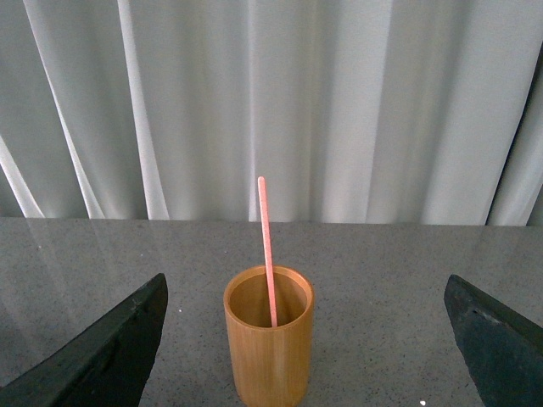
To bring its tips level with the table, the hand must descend 284 millimeters.
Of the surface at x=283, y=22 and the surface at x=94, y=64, the surface at x=94, y=64 is lower.
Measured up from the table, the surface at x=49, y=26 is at 346 millimeters.
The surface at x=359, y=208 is 33 millimeters above the table.
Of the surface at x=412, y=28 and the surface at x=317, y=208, the surface at x=317, y=208 is lower.
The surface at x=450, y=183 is 85 millimeters above the table.
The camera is 353 millimeters above the table.
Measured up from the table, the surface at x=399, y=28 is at 336 millimeters.
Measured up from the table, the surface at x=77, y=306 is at 0 millimeters.
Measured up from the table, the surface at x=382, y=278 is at 0 millimeters.
